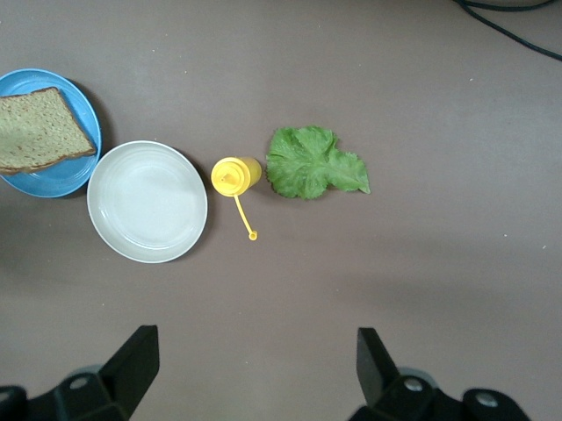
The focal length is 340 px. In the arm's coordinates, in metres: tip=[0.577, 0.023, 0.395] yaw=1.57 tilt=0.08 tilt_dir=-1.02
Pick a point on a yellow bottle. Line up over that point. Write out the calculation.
Yellow bottle: pixel (234, 174)
Going straight down, the gripper lands at: (290, 210)
Gap right in the picture ≈ -0.057 m
Gap up in the picture ≈ 0.066 m
Picture right, in the arm's axes = (cos(yaw), sin(yaw)) = (cos(1.57), sin(1.57)) = (0.001, 1.000)
Picture up, in the arm's axes = (-sin(yaw), cos(yaw)) = (-1.000, 0.001)
Move = gap right · picture right + gap up · picture up = -0.057 · (0.001, 1.000) + 0.066 · (-1.000, 0.001) = (-0.066, -0.057) m
New position = tip + move = (0.577, 0.023) + (-0.066, -0.057) = (0.511, -0.034) m
Distance to move = √((-0.066)² + (-0.057)²) = 0.087 m
Lined up before moving (within 0.02 m)? 0.087 ≥ 0.02, so no
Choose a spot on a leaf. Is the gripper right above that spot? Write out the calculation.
Leaf: pixel (305, 161)
Going straight down, the gripper lands at: (290, 210)
Gap right in the picture ≈ 0.024 m
Gap up in the picture ≈ 0.079 m
Picture right, in the arm's axes = (cos(yaw), sin(yaw)) = (cos(1.57), sin(1.57)) = (0.001, 1.000)
Picture up, in the arm's axes = (-sin(yaw), cos(yaw)) = (-1.000, 0.001)
Move = gap right · picture right + gap up · picture up = 0.024 · (0.001, 1.000) + 0.079 · (-1.000, 0.001) = (-0.079, 0.024) m
New position = tip + move = (0.577, 0.023) + (-0.079, 0.024) = (0.498, 0.047) m
Distance to move = √((-0.079)² + 0.024²) = 0.083 m
Lined up (within 0.02 m)? 0.083 ≥ 0.02, so no
